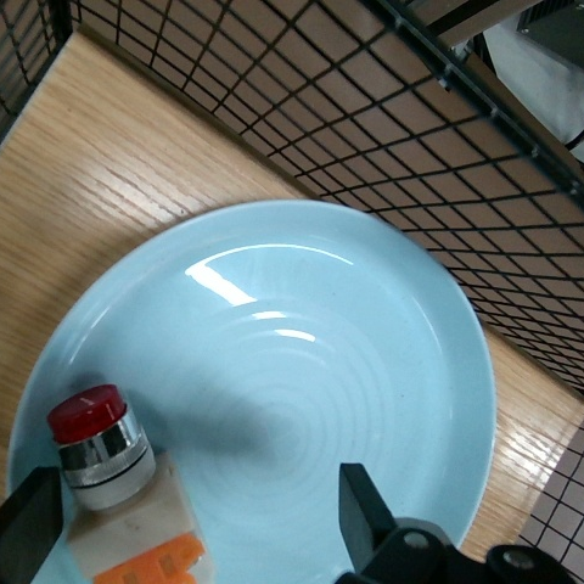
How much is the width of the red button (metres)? roughly 0.022 m
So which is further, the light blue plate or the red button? the light blue plate
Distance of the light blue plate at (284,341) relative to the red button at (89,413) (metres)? roughly 0.076 m
